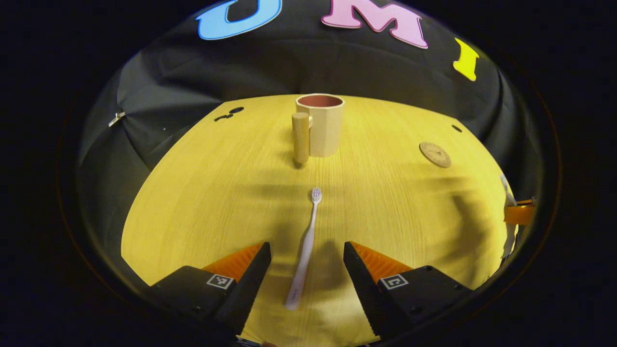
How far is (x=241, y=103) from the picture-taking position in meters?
0.47

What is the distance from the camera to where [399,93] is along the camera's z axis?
1.362ft

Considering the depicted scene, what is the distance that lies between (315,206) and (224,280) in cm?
14.2

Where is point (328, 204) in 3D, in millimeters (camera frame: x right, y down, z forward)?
(25, 39, 194)

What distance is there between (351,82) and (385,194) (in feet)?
1.46

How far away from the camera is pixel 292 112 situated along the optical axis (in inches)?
15.12

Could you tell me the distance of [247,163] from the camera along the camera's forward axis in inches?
9.81

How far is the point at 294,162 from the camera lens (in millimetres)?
248

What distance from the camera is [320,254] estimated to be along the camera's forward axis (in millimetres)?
148

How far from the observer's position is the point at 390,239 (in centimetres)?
15.4

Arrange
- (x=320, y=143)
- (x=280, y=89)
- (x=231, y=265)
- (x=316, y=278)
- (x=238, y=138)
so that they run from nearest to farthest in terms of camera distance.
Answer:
(x=231, y=265)
(x=316, y=278)
(x=320, y=143)
(x=238, y=138)
(x=280, y=89)

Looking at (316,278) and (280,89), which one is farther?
(280,89)

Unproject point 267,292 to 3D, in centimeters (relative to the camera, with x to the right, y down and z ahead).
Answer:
(-4.3, 13.7, 11.5)

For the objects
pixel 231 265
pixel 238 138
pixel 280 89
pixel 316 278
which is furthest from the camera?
pixel 280 89

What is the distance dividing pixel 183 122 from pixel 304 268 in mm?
709

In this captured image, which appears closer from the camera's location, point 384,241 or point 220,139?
point 384,241

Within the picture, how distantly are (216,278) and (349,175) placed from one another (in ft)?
0.71

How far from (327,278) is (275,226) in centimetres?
9.0

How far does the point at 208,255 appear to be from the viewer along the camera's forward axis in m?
0.14

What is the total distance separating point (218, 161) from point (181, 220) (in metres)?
0.14

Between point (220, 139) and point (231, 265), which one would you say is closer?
point (231, 265)

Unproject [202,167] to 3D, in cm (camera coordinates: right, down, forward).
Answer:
(-19.9, -2.0, 24.4)

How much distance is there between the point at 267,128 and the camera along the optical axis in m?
0.33
